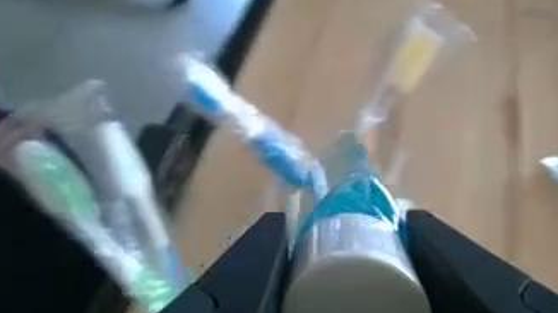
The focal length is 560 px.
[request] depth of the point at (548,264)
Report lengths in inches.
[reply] approx. 14.1 in
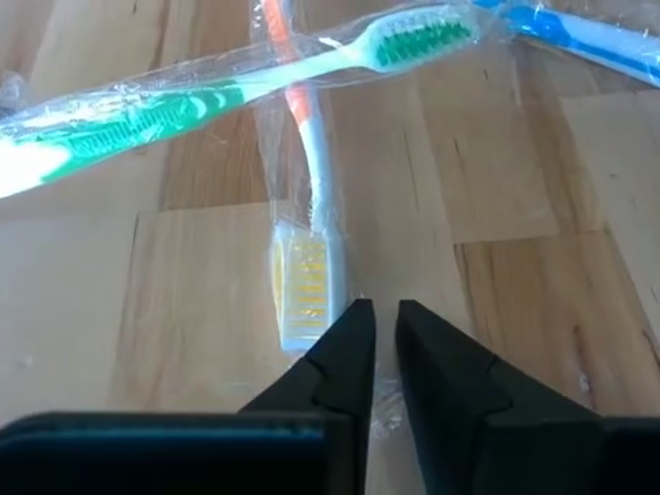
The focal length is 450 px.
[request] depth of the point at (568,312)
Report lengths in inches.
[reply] approx. 3.4 in
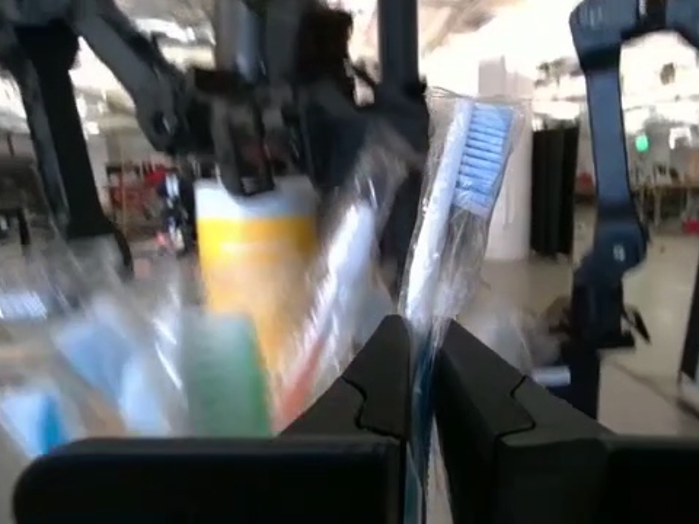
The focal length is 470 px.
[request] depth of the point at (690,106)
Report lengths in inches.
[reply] approx. 171.6 in
